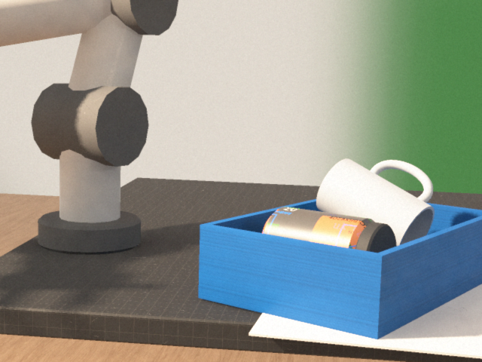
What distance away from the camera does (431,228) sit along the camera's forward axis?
103.8 cm

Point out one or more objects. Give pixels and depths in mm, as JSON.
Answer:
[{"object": "mug", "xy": [378, 197], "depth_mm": 913}]

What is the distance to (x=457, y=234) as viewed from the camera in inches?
35.19

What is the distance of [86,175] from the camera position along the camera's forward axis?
3.510ft

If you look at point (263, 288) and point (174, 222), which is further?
point (174, 222)

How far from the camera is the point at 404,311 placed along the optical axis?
80.6cm

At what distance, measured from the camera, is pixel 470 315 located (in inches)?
33.33

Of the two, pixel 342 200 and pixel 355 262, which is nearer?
pixel 355 262

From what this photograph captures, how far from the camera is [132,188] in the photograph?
159.6cm

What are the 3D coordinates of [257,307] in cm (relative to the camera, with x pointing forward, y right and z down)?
(83.6, 1.6, 12.1)

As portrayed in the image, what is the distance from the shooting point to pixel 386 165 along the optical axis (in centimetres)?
97.1

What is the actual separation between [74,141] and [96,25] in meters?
0.149

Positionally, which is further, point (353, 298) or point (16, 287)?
point (16, 287)

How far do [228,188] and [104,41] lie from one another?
605mm

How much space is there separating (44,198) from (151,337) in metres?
4.995

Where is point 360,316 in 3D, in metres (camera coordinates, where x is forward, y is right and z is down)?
(0.772, 0.106, 0.120)

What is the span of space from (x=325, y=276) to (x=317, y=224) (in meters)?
0.089

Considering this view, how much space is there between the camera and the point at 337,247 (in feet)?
2.563
